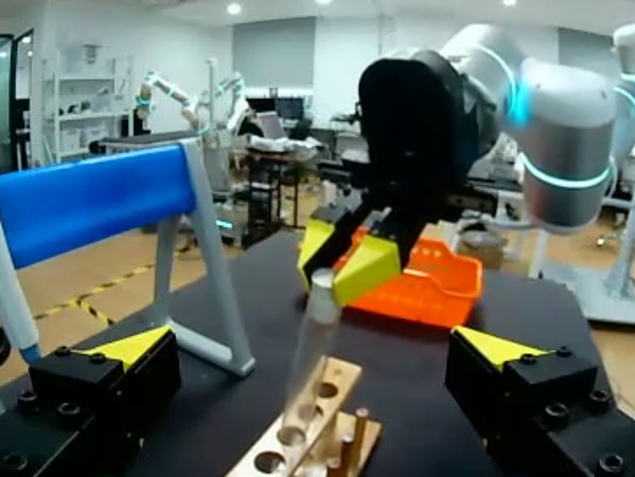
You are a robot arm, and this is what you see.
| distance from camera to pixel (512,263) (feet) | 8.3 |
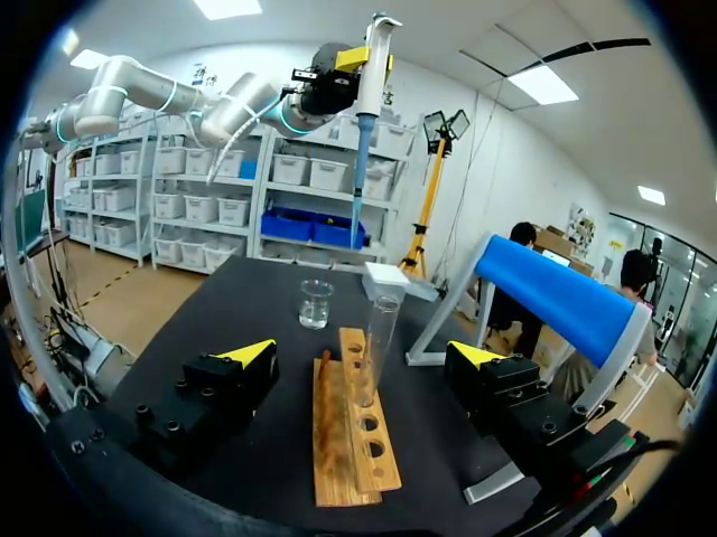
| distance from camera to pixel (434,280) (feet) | 9.2 |
